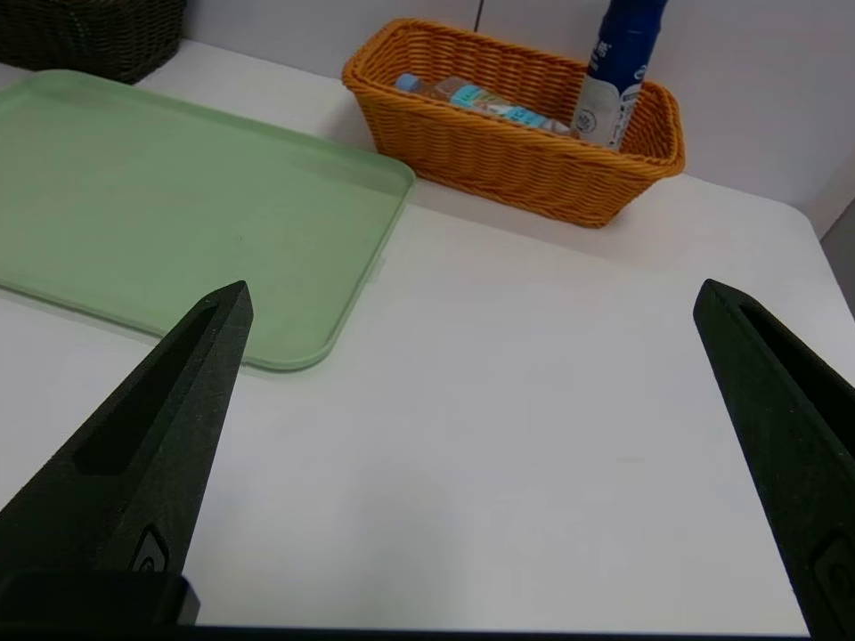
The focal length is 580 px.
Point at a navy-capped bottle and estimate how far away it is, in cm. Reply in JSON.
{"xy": [605, 99], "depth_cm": 48.7}
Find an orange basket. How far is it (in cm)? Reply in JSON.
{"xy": [549, 174], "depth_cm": 48.6}
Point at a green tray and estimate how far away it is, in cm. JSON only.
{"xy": [106, 197], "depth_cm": 44.4}
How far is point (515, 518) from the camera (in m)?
0.31
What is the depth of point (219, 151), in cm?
51.2
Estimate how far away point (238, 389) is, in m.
0.34
